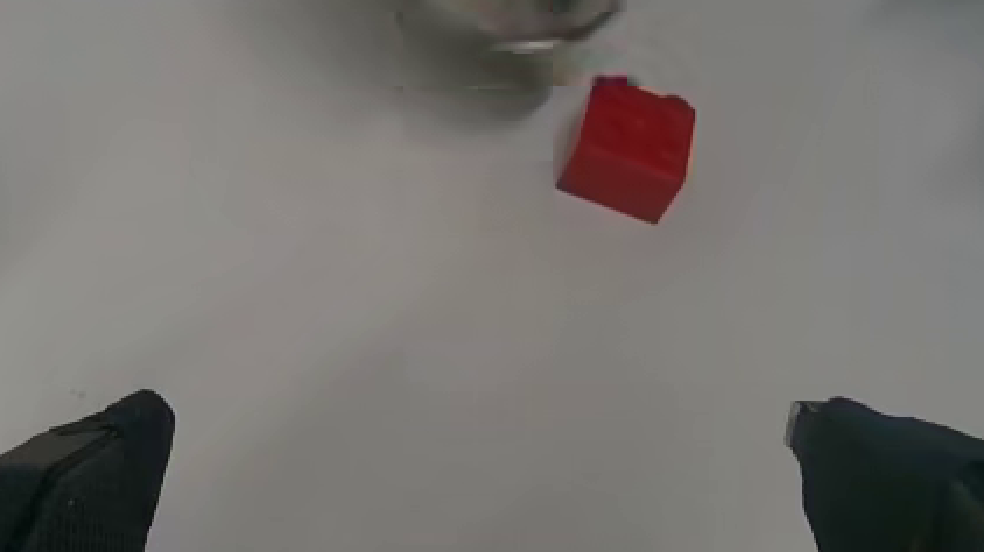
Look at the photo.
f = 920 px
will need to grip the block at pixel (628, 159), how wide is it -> about 3.1 centimeters
